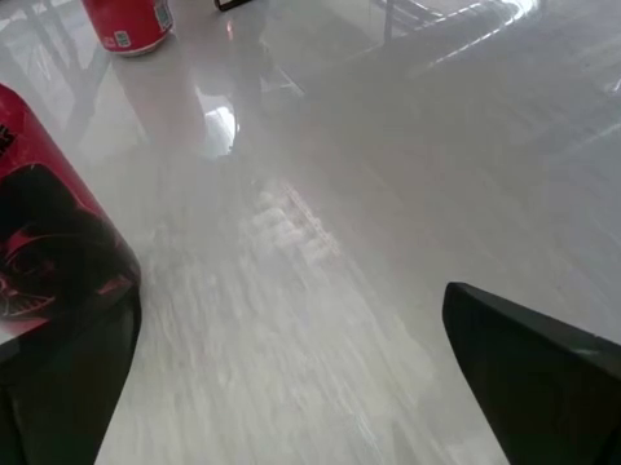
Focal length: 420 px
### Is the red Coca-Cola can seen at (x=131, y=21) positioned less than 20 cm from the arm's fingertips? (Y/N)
N

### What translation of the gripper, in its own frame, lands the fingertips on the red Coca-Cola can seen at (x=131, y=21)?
left by 11.6 cm, then up by 9.8 cm, then forward by 28.2 cm

